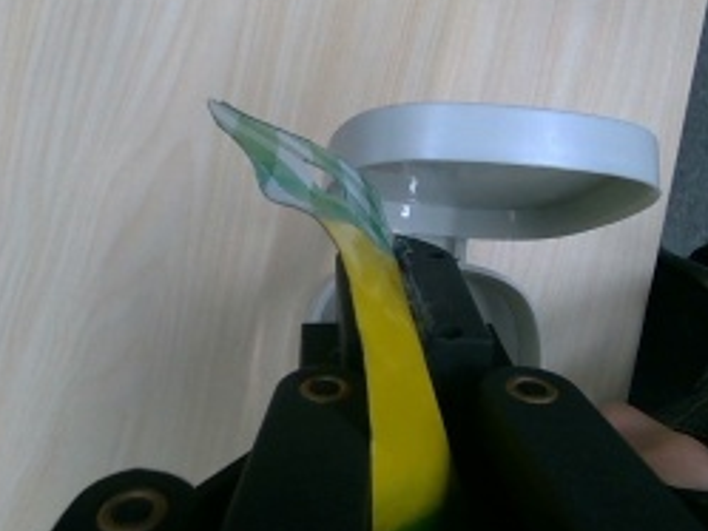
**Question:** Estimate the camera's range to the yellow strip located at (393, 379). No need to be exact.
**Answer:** Estimated at 8 centimetres.

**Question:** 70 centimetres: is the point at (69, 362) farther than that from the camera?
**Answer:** no

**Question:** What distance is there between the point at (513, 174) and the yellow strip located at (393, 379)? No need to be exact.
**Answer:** About 9 centimetres.

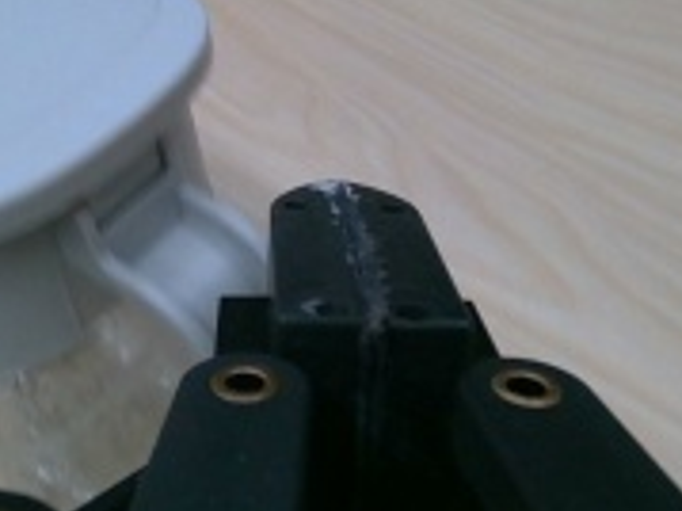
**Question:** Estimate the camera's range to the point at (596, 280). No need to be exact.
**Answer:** Estimated at 24 centimetres.

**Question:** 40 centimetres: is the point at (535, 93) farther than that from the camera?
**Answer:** no

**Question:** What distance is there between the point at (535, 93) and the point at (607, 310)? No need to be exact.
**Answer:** About 9 centimetres.

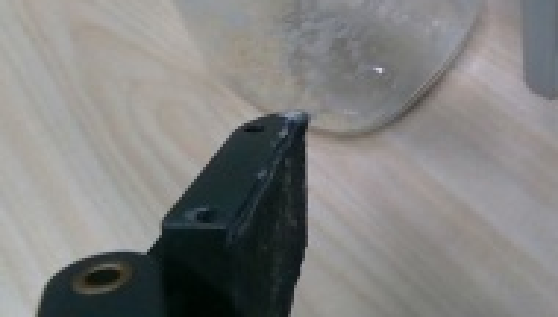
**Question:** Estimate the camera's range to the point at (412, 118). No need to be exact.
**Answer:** Estimated at 17 centimetres.

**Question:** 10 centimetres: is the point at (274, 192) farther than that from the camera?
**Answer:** no

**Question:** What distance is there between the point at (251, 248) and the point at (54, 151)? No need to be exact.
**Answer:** About 13 centimetres.

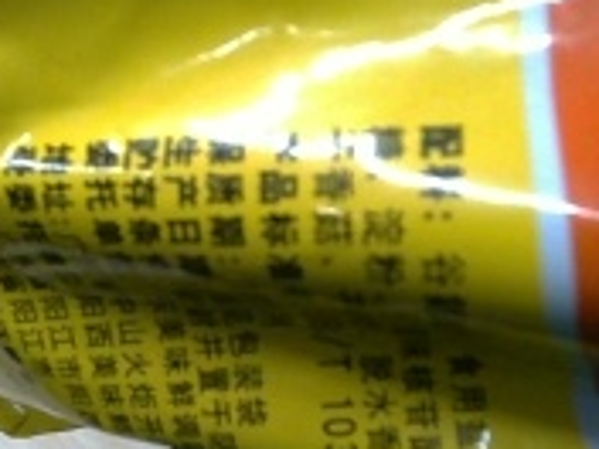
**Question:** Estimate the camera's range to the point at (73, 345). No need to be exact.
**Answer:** Estimated at 6 centimetres.

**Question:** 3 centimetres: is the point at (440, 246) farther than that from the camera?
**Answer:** yes

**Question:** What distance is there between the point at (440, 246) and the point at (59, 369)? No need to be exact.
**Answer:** About 4 centimetres.

